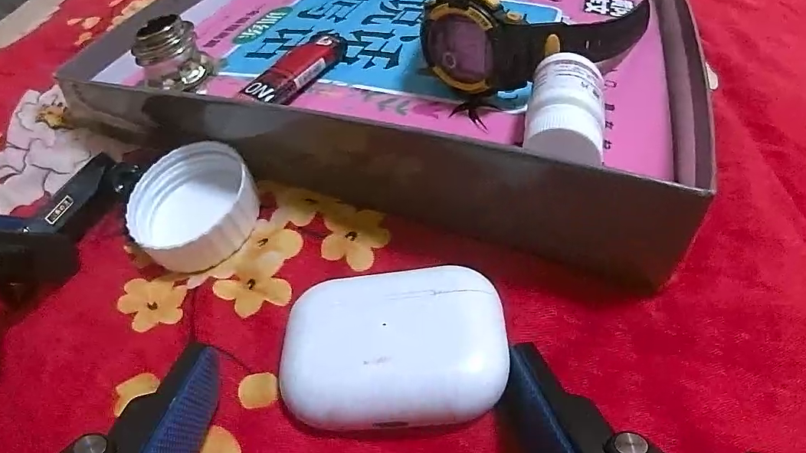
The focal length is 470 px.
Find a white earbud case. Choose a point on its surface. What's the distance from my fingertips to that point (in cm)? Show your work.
Where the fingertips would meet: pixel (367, 354), depth: about 12.9 cm
White earbud case: pixel (381, 350), depth: about 10.8 cm
Ahead = object depth - fingertip depth = 10.8 - 12.9 = -2.1 cm
Right of the fingertips: about 0.3 cm
Down from the fingertips: about -0.7 cm
Total distance = sqrt(ahead^2 + right^2 + down^2) = sqrt((-2.1)^2 + 0.3^2 + (-0.7)^2) = 2.2 cm
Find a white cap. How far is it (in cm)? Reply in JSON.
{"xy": [194, 205], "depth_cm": 17.0}
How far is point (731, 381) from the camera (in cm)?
9.3
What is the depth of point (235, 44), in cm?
25.4
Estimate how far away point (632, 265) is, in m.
0.120
